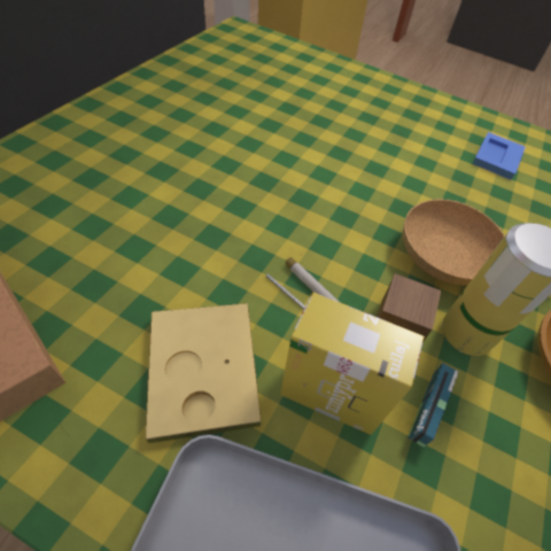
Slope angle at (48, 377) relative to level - 90°
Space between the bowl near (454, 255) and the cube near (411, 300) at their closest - 3.5 cm
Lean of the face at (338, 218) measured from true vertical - 90°
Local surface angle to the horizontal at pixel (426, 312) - 0°
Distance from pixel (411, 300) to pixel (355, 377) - 12.2 cm
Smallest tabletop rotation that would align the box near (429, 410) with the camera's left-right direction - 57°
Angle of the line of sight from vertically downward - 37°
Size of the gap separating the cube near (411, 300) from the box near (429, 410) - 2.4 cm
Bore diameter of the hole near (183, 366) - 2.9 cm
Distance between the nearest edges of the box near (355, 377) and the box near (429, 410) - 2.9 cm
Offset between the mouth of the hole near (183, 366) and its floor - 0.3 cm
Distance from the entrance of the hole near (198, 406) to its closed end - 0.8 cm
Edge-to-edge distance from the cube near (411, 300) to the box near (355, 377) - 5.0 cm
